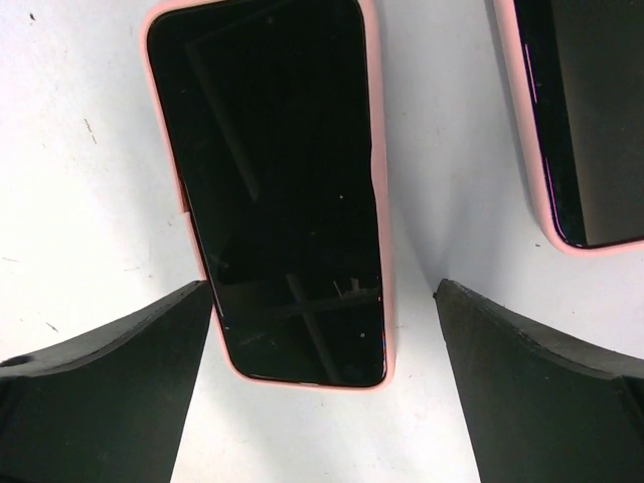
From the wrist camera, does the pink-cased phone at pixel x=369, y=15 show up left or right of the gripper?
right
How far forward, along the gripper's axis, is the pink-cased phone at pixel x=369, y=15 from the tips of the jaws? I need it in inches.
1.5
